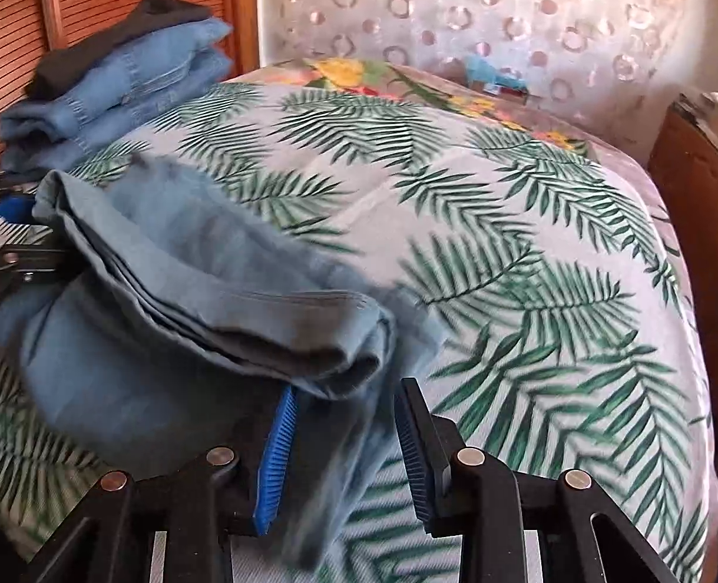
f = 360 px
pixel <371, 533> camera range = 4.4 in
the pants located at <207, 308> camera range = 5.3 in
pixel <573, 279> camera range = 8.1 in
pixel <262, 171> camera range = 10.4 in
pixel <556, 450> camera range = 5.2 in
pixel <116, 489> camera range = 2.3 in
